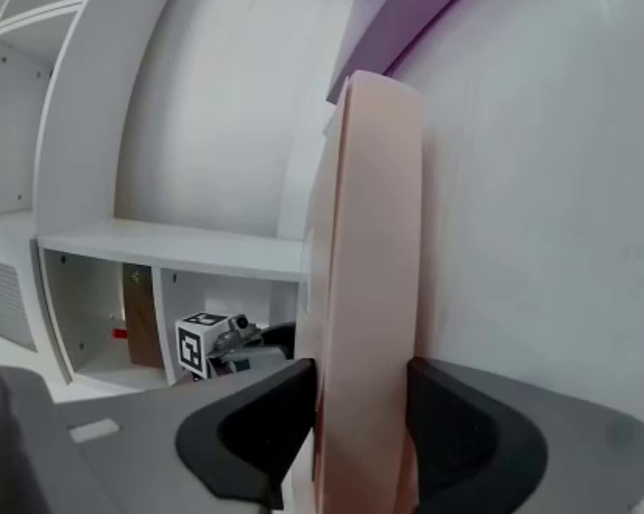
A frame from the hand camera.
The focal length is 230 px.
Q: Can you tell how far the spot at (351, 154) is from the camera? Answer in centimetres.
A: 9 centimetres
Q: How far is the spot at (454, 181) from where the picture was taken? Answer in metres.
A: 0.09 metres
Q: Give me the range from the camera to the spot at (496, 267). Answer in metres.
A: 0.07 metres
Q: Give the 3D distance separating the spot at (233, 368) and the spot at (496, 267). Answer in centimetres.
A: 30 centimetres
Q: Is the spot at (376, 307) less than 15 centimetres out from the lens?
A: yes
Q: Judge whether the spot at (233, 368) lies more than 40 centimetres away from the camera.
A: no
